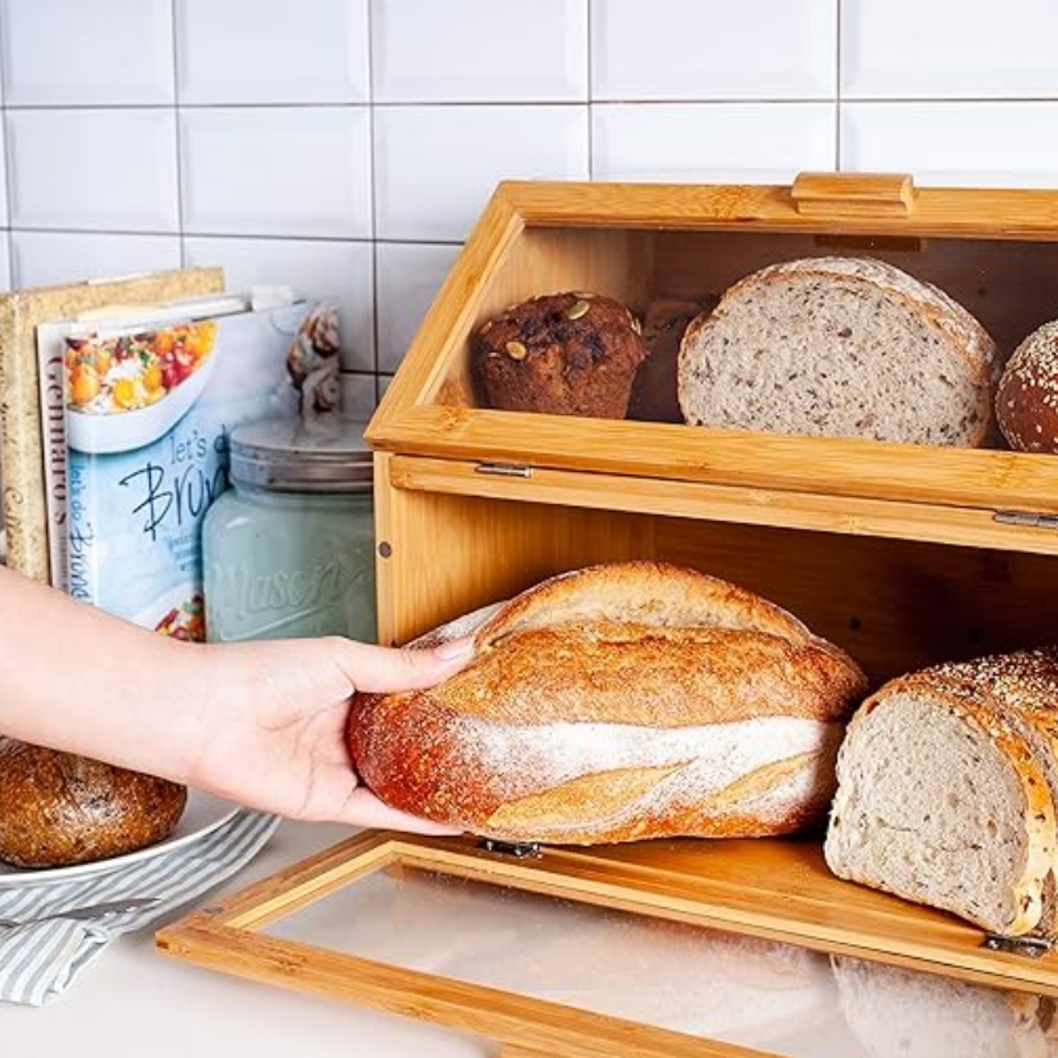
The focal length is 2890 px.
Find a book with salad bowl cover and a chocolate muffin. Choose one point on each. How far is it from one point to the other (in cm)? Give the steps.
Book with salad bowl cover: at (165, 442), depth ≈ 166.5 cm
Chocolate muffin: at (561, 356), depth ≈ 144.0 cm
Gap in the image plane ≈ 22.8 cm
Depth gap = 166.5 - 144.0 = 22.5 cm
Distance = √(gap in the image plane² + depth gap²) = √(22.8² + 22.5²) = 32.0 cm
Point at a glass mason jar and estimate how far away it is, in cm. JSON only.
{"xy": [292, 536], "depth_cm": 166.6}
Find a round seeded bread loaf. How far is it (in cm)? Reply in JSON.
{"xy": [840, 357], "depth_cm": 139.4}
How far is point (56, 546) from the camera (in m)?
1.674
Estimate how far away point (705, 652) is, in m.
1.406
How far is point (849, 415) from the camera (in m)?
1.376
